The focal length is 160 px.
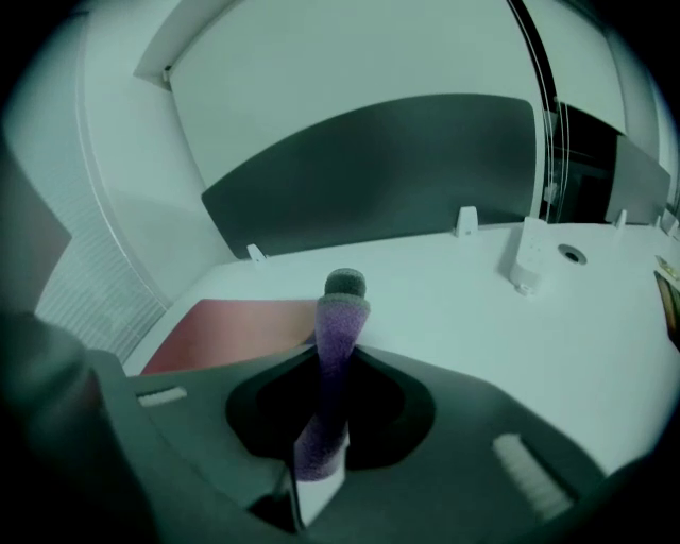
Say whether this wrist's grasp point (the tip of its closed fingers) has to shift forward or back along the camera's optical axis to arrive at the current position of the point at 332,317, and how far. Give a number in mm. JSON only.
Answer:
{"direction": "back", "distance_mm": 23}

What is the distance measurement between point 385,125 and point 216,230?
0.810m

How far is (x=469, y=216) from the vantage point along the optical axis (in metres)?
0.252

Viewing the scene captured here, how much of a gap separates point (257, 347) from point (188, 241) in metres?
0.643

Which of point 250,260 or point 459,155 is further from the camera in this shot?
point 250,260

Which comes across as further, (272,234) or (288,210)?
(272,234)

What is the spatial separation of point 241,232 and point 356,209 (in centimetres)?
33.4

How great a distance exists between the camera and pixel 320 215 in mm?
339

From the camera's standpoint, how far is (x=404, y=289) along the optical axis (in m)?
0.228

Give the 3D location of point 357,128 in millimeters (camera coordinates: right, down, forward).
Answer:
(33, -236, 218)

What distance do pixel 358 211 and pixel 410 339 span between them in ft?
0.820

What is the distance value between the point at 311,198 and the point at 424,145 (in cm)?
23.4

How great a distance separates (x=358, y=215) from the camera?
0.320 m

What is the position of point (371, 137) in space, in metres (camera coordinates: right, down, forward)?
(0.056, -0.220, 0.223)

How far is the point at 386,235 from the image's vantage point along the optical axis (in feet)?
1.092

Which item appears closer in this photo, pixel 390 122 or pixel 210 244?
pixel 390 122

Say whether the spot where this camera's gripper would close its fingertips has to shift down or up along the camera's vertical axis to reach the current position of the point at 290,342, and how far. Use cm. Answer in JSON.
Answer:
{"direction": "down", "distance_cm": 5.4}

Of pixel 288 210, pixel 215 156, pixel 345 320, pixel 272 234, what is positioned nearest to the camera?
pixel 345 320

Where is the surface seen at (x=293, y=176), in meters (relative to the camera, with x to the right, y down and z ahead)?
(-0.090, -0.187, 0.296)

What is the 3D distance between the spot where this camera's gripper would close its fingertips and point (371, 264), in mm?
211

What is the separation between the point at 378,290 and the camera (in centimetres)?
24.2

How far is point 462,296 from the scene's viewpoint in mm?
184

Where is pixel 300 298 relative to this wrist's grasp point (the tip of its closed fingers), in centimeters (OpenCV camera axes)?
(-6.2, 0.1, 17.9)

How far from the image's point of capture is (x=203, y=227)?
0.599 m

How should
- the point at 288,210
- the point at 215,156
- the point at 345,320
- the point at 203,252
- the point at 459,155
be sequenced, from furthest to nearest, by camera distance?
the point at 203,252, the point at 215,156, the point at 288,210, the point at 459,155, the point at 345,320

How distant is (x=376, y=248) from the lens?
32.8cm

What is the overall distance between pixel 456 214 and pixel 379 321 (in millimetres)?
257
